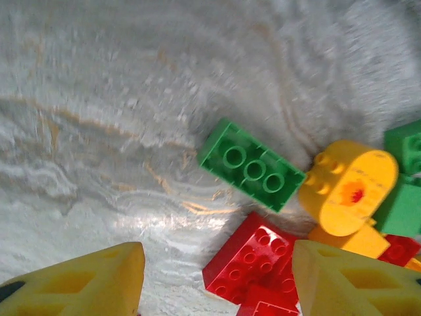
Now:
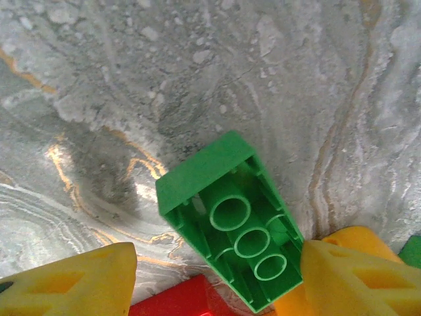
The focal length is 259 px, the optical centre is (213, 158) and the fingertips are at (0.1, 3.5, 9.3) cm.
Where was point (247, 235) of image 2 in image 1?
[250, 166]
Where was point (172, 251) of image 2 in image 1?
[228, 201]
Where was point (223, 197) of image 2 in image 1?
[226, 150]
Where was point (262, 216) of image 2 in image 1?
[255, 154]
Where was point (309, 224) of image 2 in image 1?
[302, 151]
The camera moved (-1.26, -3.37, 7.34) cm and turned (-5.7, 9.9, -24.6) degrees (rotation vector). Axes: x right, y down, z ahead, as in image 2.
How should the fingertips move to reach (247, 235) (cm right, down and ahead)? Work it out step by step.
Match in image 1: (250, 166)
Lens distortion: small
Without the rotation = (250, 166) rotated by (5.7, -9.9, 24.6) degrees = (205, 146)
Parallax in y = 146 − 235 = -89 px
Pixels from centre = 146 − 158 = -12 px
Depth = (focal length × move down − pixels from centre × move ahead) ÷ parallax = (259 × (-3.37) − (-12) × 7.34) ÷ (-89) = (-872.83 − (-88.08)) ÷ (-89) = -784.75 ÷ (-89) = 8.8 cm
Right of the camera = (x − centre x) × depth ÷ focal length = (247 − 213) × 8.8 ÷ 259 = 1.2 cm
Down from the camera = (y − centre y) × depth ÷ focal length = (235 − 158) × 8.8 ÷ 259 = 2.6 cm
Offset = (right, down, depth) − fingertips = (1.2, 2.6, 8.8) − (0.1, 3.5, 9.3) = (1.1, -0.9, -0.5) cm
If I closed now, would that point be between the fingertips? yes
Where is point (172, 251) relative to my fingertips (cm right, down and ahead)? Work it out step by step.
Match in image 1: (228, 201)
Lens distortion: small
Without the rotation = (228, 201) rotated by (5.7, -9.9, 24.6) degrees = (171, 169)
Parallax in y = 169 − 251 = -82 px
Pixels from centre = 169 − 158 = 11 px
Depth = (focal length × move down − pixels from centre × move ahead) ÷ parallax = (259 × (-3.37) − 11 × 7.34) ÷ (-82) = (-872.83 − 80.74) ÷ (-82) = -953.57 ÷ (-82) = 11.6 cm
Right of the camera = (x − centre x) × depth ÷ focal length = (172 − 213) × 11.6 ÷ 259 = -1.8 cm
Down from the camera = (y − centre y) × depth ÷ focal length = (251 − 158) × 11.6 ÷ 259 = 4.2 cm
Offset = (right, down, depth) − fingertips = (-1.8, 4.2, 11.6) − (0.1, 3.5, 9.3) = (-1.9, 0.7, 2.3) cm
If I closed now, would that point be between the fingertips? no
